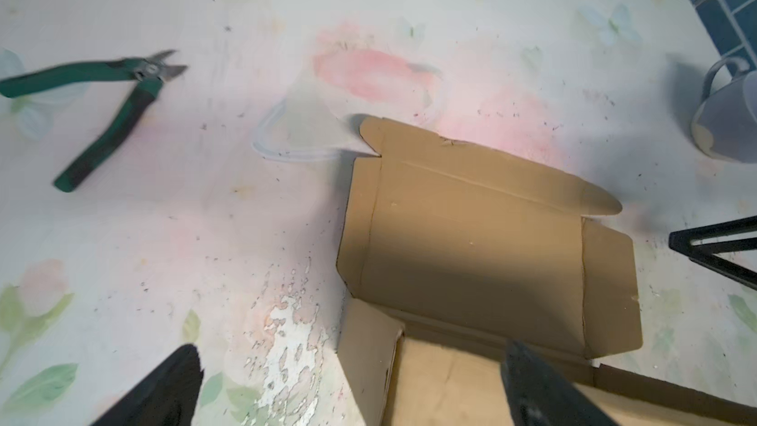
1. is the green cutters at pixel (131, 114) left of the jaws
Yes
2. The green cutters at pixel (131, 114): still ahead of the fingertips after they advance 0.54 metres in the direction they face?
No
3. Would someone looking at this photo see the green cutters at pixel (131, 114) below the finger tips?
No
